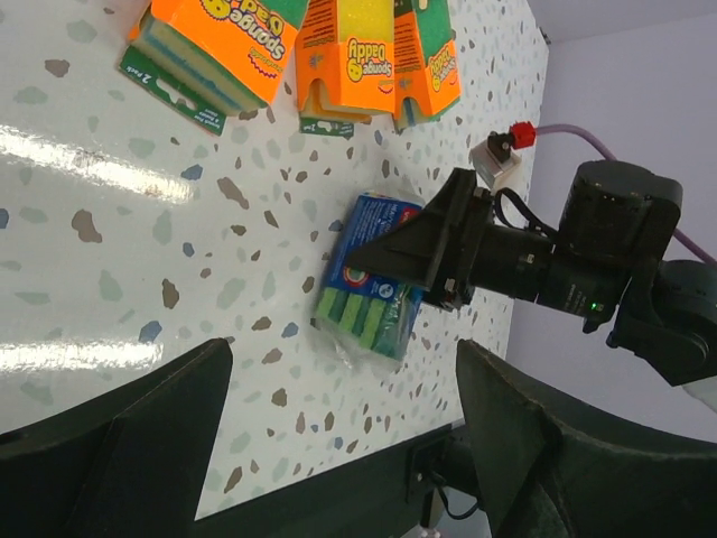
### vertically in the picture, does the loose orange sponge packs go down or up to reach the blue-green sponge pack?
Down

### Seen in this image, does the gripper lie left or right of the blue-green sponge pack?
Left

